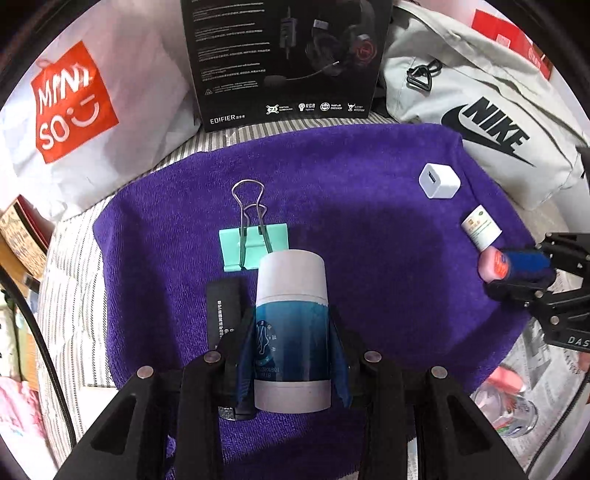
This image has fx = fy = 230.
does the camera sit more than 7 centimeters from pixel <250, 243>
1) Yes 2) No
1
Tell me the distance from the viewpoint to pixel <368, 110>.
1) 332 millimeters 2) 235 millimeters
2
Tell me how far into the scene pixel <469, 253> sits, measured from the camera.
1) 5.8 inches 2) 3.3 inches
1
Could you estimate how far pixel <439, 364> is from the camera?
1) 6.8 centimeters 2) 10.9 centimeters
2
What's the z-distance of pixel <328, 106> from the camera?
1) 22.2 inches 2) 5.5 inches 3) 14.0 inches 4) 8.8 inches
4
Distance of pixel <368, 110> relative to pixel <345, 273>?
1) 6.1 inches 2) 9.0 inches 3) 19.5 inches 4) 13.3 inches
2
